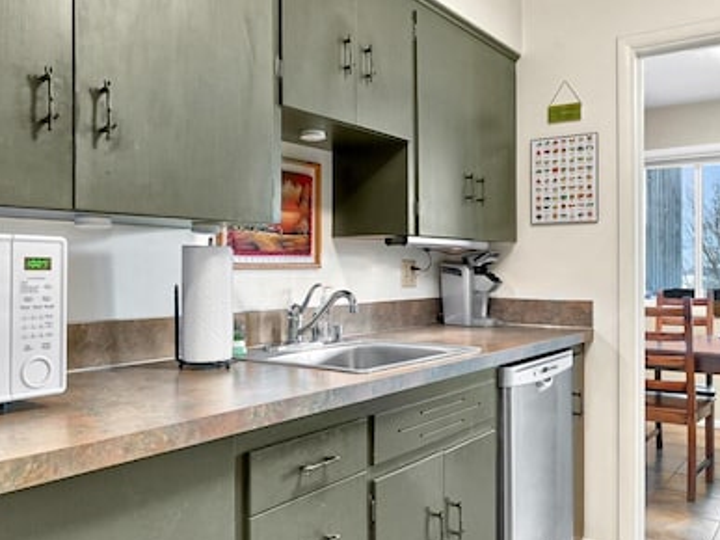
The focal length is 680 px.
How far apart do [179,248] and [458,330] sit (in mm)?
1325

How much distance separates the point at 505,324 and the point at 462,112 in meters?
0.99

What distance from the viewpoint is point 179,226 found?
5.95ft

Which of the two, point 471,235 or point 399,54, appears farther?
point 471,235

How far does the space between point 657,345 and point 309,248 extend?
237cm

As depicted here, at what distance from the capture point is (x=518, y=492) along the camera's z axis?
226 centimetres

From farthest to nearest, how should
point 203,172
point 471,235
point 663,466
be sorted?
point 663,466
point 471,235
point 203,172

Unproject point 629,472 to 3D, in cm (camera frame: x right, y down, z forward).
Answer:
(110, 82, 275)

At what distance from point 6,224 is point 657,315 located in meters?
3.74

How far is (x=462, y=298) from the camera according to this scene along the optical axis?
9.94 feet

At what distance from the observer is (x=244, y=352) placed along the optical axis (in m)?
2.02

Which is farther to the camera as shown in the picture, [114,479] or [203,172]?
[203,172]

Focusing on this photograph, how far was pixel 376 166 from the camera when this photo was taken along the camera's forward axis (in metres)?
2.46

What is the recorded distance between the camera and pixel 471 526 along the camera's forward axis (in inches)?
80.0

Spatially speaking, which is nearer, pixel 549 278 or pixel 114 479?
pixel 114 479

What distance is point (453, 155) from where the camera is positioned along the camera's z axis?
2.60 metres

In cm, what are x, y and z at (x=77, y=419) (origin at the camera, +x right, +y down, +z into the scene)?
(-48, 25, 116)

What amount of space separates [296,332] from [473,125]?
114 cm

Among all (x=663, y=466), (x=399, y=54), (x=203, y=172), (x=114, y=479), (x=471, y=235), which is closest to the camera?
(x=114, y=479)

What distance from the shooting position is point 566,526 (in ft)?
8.67

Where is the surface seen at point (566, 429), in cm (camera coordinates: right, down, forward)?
(80, 62, 263)

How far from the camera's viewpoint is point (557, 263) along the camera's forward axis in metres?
2.96

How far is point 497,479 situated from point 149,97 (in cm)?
157
